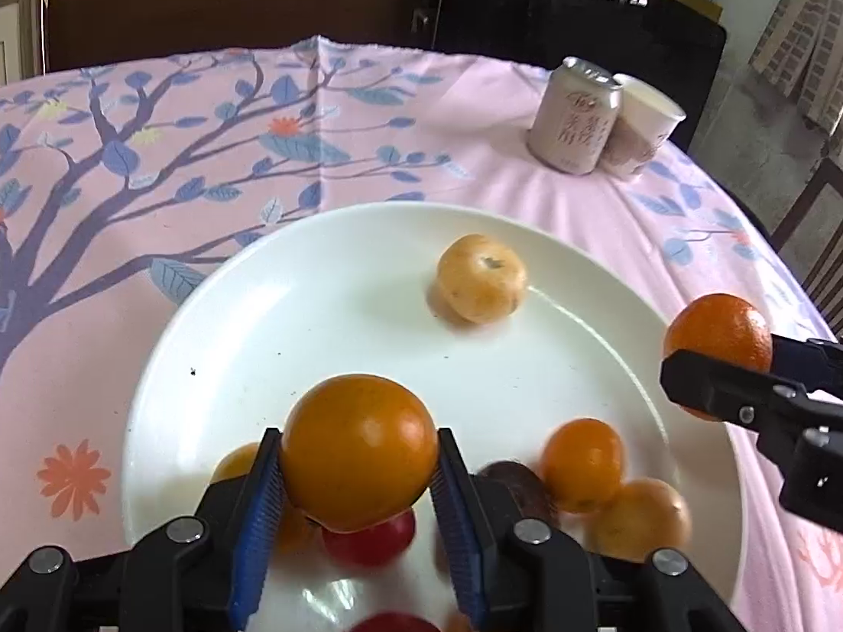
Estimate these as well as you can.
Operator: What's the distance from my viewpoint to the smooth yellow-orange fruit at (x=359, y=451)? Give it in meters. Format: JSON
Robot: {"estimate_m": 0.10}
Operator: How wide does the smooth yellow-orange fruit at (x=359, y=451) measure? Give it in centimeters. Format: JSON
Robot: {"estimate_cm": 4}
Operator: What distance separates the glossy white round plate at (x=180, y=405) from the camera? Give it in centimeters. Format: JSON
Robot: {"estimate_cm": 16}
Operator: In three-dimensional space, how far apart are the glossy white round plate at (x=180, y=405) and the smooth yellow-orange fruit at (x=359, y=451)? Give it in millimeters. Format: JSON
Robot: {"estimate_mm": 90}
